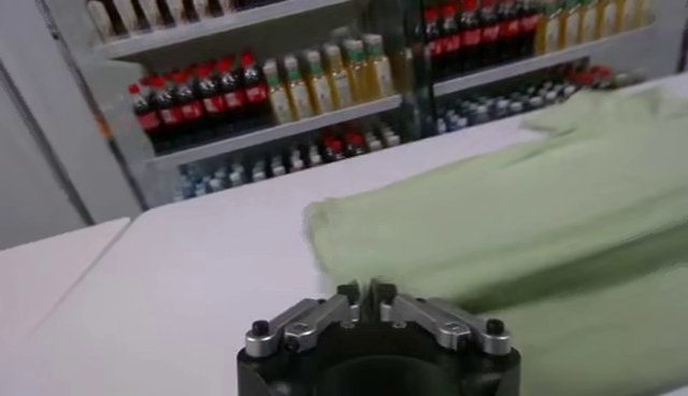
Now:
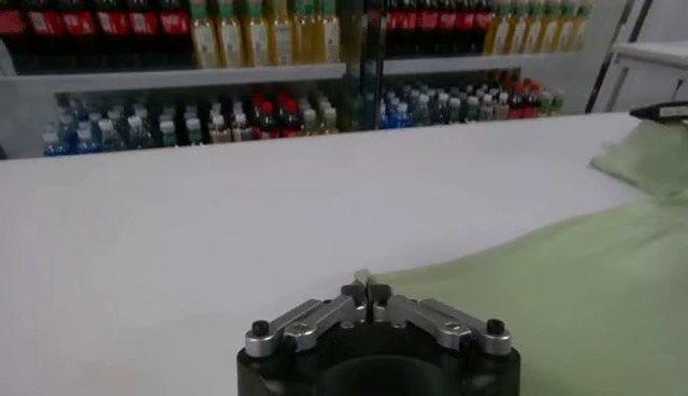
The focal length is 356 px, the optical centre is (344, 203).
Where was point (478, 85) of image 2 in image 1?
[541, 84]
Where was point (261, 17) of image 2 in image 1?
[322, 72]
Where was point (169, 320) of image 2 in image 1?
[265, 276]
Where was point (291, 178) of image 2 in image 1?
[344, 186]
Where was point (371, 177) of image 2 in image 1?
[405, 176]
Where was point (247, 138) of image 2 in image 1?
hidden
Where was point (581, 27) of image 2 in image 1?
[645, 0]
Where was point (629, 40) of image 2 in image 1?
out of view
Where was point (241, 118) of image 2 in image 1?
[316, 159]
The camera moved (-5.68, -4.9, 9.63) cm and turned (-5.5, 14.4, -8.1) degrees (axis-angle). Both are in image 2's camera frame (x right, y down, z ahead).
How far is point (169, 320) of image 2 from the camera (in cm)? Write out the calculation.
Match in image 1: (265, 276)
Lens distortion: small
With the camera's turn undone = (265, 276) rotated by (5.5, -14.4, 8.1) degrees = (157, 227)
Disparity in y = 227 − 320 = -93 px
Pixels from centre = 227 − 203 = 24 px
Depth = (focal length × move down − pixels from centre × move ahead) ÷ disparity = (356 × (-4.9) − 24 × 9.63) ÷ (-93) = (-1744.4 − 231.12) ÷ (-93) = -1975.52 ÷ (-93) = 21.2 cm
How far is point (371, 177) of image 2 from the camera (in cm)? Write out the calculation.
Match in image 1: (405, 176)
Lens distortion: small
With the camera's turn undone = (405, 176) rotated by (5.5, -14.4, 8.1) degrees = (321, 144)
Disparity in x = 321 − 371 = -50 px
Pixels from centre = 321 − 344 = -23 px
Depth = (focal length × move right − pixels from centre × move ahead) ÷ disparity = (356 × (-5.68) − (-23) × 9.63) ÷ (-50) = (-2022.08 − (-221.49)) ÷ (-50) = -1800.59 ÷ (-50) = 36.0 cm
